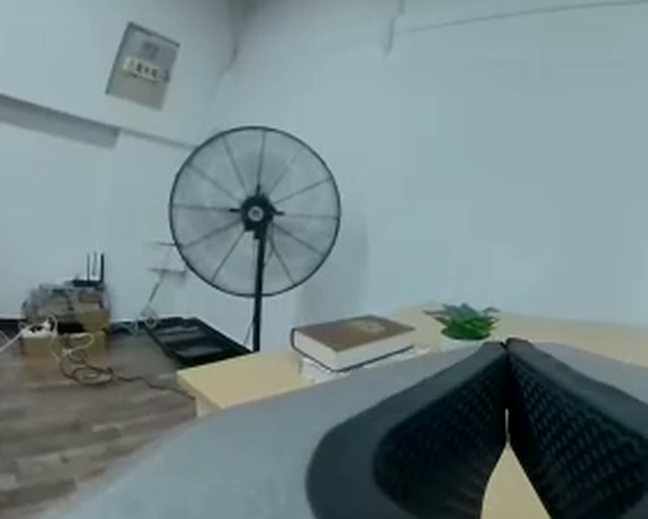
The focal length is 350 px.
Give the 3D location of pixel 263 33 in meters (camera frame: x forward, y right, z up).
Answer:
(2.565, -0.617, 1.719)

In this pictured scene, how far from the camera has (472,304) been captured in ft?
4.649

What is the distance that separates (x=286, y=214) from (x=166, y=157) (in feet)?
5.349

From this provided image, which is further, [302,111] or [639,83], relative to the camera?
[302,111]

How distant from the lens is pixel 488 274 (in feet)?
4.437

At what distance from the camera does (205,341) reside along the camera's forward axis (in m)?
2.847

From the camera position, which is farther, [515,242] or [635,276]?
[515,242]

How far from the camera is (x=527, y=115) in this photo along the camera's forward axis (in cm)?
116.8

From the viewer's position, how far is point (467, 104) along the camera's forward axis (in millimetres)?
1366

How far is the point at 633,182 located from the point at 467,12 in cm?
118.2

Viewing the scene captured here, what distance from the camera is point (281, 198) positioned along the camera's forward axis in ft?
5.596

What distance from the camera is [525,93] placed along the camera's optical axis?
1.166m

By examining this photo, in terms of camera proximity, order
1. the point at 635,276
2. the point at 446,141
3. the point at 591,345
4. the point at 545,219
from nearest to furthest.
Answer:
the point at 591,345
the point at 635,276
the point at 545,219
the point at 446,141

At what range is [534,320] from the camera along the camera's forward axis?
1.103 metres

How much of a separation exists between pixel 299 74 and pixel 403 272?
58.76 inches

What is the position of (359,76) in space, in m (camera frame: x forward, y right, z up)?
(1.833, 0.139, 1.017)

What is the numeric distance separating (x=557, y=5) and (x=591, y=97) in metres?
0.509

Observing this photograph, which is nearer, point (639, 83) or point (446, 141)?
point (639, 83)

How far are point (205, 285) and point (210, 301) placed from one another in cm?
13.0

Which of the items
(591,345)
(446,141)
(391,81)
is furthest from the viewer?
(391,81)

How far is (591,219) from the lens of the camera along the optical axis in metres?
1.023

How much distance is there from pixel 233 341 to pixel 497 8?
2.748 meters

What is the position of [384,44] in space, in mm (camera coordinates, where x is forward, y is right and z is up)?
(1703, 254, 1176)
